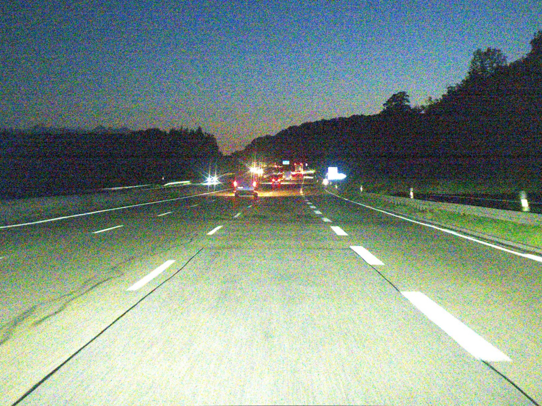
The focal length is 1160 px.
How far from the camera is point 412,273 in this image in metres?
20.0

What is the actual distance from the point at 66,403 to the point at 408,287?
32.8ft

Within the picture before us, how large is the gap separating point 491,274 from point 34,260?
8.91m

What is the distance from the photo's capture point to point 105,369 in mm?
9638

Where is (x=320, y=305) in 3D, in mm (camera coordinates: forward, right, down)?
(14747, 632, 1298)

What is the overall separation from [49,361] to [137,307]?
4442 millimetres

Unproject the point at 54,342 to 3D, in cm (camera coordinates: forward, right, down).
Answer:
(1127, -210, 134)

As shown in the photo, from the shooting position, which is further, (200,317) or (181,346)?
(200,317)

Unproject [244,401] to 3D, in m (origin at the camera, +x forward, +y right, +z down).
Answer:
(8.34, -0.19, 1.42)

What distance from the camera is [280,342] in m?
11.3

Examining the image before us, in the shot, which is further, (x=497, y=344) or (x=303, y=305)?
(x=303, y=305)

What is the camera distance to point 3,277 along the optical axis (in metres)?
18.7

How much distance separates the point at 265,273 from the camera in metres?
19.7

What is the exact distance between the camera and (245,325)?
41.7ft

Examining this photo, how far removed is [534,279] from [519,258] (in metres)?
5.38

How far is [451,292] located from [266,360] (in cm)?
724

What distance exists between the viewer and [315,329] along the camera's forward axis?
40.8 feet

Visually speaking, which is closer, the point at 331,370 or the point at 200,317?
the point at 331,370

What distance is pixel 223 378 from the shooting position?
30.4ft

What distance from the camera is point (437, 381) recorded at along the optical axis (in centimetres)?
914

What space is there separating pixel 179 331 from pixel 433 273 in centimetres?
882

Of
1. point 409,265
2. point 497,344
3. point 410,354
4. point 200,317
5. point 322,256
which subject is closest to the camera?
point 410,354

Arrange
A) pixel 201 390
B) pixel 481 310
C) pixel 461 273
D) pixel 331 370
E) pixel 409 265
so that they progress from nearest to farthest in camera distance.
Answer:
pixel 201 390 → pixel 331 370 → pixel 481 310 → pixel 461 273 → pixel 409 265
